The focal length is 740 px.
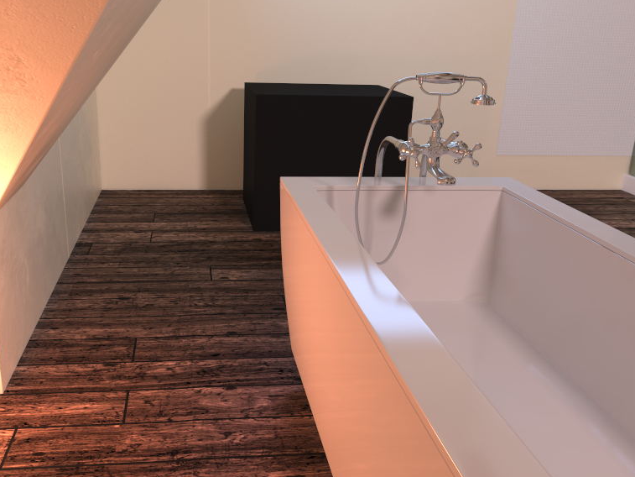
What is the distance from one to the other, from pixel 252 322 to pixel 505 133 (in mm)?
3199

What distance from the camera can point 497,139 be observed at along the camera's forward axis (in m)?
5.49

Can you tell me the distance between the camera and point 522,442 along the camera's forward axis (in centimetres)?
92

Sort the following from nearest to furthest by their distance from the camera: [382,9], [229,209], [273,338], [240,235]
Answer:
[273,338], [240,235], [229,209], [382,9]

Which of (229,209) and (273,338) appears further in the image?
(229,209)

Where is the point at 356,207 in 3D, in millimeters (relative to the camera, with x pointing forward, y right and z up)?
(2229, 114, 93)

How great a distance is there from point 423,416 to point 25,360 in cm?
194

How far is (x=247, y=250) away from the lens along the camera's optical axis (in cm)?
388

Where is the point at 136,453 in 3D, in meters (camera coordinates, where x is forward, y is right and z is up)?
(2.02, -0.50, -0.60)

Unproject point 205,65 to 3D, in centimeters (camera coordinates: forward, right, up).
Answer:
(499, -75, 116)

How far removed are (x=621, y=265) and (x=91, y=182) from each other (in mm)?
3556

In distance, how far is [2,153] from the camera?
1.65 metres

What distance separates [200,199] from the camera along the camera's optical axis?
495 cm

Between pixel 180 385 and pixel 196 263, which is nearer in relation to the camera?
pixel 180 385

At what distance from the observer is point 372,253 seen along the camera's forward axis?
2399mm

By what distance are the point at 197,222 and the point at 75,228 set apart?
2.47 feet

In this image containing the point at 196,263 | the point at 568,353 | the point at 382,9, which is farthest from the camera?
the point at 382,9

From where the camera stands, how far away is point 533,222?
7.30ft

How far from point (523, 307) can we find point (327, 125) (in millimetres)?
2129

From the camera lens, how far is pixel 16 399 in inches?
89.6

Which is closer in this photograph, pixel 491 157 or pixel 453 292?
pixel 453 292

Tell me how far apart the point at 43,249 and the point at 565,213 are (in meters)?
2.02

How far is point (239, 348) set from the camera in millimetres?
2703
